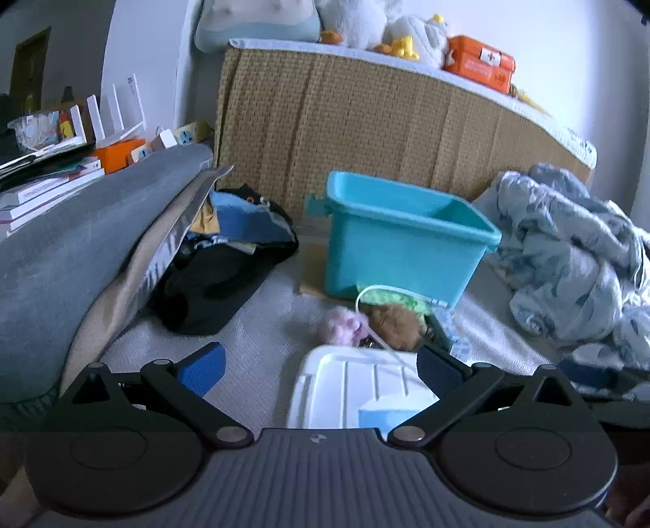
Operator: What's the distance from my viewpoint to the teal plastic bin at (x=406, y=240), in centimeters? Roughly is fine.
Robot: 38
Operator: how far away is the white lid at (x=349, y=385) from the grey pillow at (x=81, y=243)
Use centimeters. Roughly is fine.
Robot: 30
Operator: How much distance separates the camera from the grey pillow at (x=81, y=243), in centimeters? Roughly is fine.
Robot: 22
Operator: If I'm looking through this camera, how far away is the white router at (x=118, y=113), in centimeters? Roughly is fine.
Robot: 55
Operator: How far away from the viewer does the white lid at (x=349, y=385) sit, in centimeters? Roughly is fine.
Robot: 29
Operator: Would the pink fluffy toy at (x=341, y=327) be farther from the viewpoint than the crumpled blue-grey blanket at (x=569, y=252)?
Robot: no
